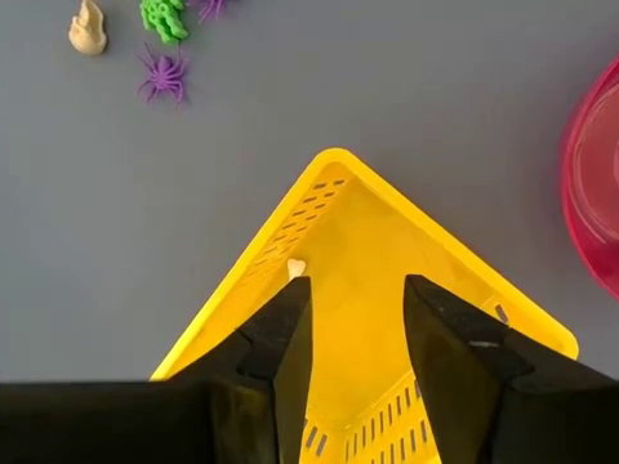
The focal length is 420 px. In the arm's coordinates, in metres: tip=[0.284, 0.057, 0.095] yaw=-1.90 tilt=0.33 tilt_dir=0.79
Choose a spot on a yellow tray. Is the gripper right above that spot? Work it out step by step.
Yellow tray: at (346, 224)
Spot straight below the gripper: (399, 226)
Offset right in the picture ~ -0.025 m
Offset up in the picture ~ 0.000 m
Picture right, in the arm's axes = (cos(yaw), sin(yaw)) = (cos(-1.90), sin(-1.90)) = (-0.323, -0.946)
Picture up, in the arm's axes = (-sin(yaw), cos(yaw)) = (0.946, -0.323)
Move = offset right * picture right + offset up * picture up = -0.025 * (-0.323, -0.946) + 0.000 * (0.946, -0.323) = (0.008, 0.024) m
Goal = tip + move = (0.284, 0.057) + (0.008, 0.024) = (0.292, 0.081) m
Distance to move = sqrt(0.008**2 + 0.024**2) = 0.025 m
Lined up (within 0.02 m)? 0.025 >= 0.02, so no
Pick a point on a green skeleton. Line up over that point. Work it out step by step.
Green skeleton: at (156, 25)
Spot straight below the gripper: (399, 226)
Offset right in the picture ~ -0.113 m
Offset up in the picture ~ 0.093 m
Picture right, in the arm's axes = (cos(yaw), sin(yaw)) = (cos(-1.90), sin(-1.90)) = (-0.323, -0.946)
Picture up, in the arm's axes = (-sin(yaw), cos(yaw)) = (0.946, -0.323)
Move = offset right * picture right + offset up * picture up = -0.113 * (-0.323, -0.946) + 0.093 * (0.946, -0.323) = (0.124, 0.077) m
Goal = tip + move = (0.284, 0.057) + (0.124, 0.077) = (0.408, 0.134) m
Distance to move = sqrt(0.124**2 + 0.077**2) = 0.146 m
Lined up before moving (within 0.02 m)? 0.146 >= 0.02, so no
